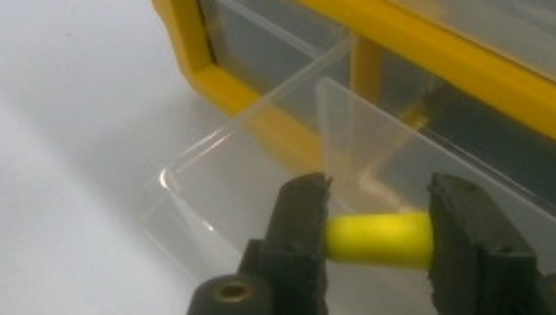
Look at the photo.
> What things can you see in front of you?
I can see a small yellow cylinder, dark gripper fingers, a clear plastic drawer and a yellow-framed cabinet on a pale surface.
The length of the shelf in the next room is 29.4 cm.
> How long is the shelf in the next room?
It is 29.4 cm long.
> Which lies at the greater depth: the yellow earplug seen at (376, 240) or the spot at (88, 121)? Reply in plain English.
The spot at (88, 121) is farther.
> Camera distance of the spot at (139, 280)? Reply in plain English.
The spot at (139, 280) sits about 24.4 cm away.
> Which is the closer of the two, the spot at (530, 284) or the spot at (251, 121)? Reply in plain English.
The spot at (530, 284) is nearer the lens.
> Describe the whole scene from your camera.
My two dark gripper fingers are holding a small bright yellow cylinder that looks like a foam earplug. Behind and below it is an open, clear plastic drawer, next to a unit with a yellow frame. A plain pale surface fills the left side of the view.
